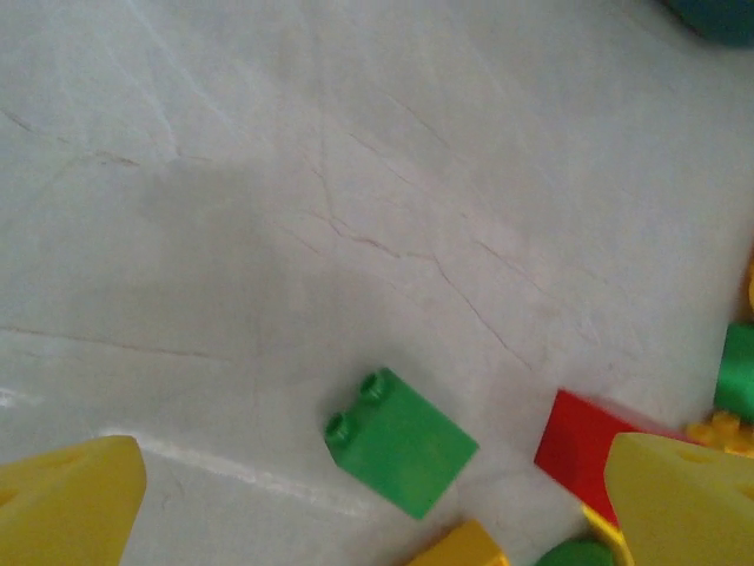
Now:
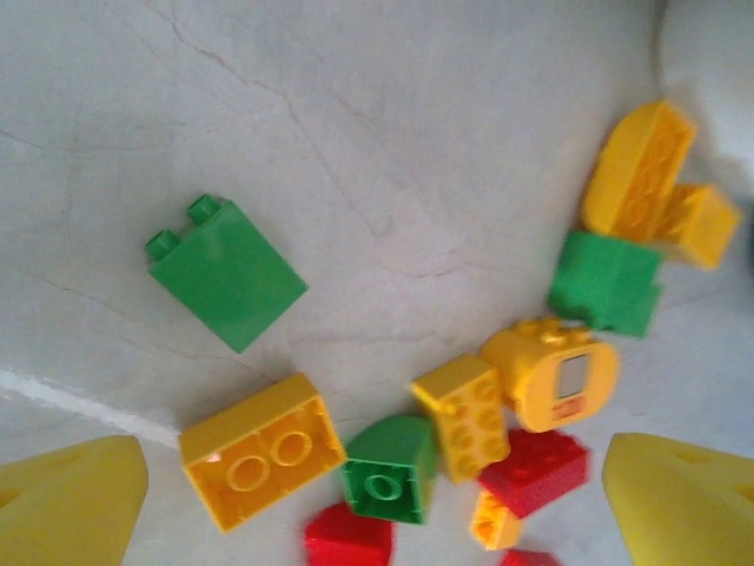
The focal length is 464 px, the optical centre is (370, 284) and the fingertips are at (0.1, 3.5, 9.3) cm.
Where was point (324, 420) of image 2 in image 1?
out of view
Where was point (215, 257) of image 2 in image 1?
[390, 439]
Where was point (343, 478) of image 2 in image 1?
out of view
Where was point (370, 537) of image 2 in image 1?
out of view
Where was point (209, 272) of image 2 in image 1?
[386, 454]
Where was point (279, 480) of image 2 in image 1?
out of view
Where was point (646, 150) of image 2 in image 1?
out of view
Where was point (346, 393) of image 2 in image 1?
[517, 527]
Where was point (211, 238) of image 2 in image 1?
[385, 423]
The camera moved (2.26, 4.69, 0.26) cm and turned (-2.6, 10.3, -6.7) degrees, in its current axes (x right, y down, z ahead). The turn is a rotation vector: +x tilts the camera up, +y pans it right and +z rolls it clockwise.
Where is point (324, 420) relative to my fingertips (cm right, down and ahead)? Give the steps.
Same point in image 1: out of view, so can't triangulate
Depth ≈ 16.1 cm
Right of the camera = (x - centre x) * depth / focal length = (324 - 370) * 16.1 / 464 = -1.6 cm
Down from the camera = (y - centre y) * depth / focal length = (420 - 284) * 16.1 / 464 = 4.7 cm
Offset = (right, down, depth) - fingertips = (-1.6, 4.7, 16.1) - (0.1, 3.5, 9.3) = (-1.7, 1.2, 6.8) cm
Between the fingers? no
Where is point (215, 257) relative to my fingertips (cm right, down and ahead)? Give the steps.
Same point in image 1: (390, 439)
Lens distortion: small
Corrected for the turn = (390, 439) rotated by (2.6, -10.3, 6.7) degrees = (290, 414)
Disparity in y = 414 - 257 = 157 px
Pixels from centre = 414 - 284 = 130 px
Depth = (focal length * move down - pixels from centre * move ahead) / disparity = (464 * 4.69 - 130 * 0.26) / 157 = (2176.16 - 33.8) / 157 = 2142.36 / 157 = 13.6 cm
Right of the camera = (x - centre x) * depth / focal length = (215 - 370) * 13.6 / 464 = -4.5 cm
Down from the camera = (y - centre y) * depth / focal length = (257 - 284) * 13.6 / 464 = -0.8 cm
Offset = (right, down, depth) - fingertips = (-4.5, -0.8, 13.6) - (0.1, 3.5, 9.3) = (-4.6, -4.3, 4.3) cm
Between the fingers? no
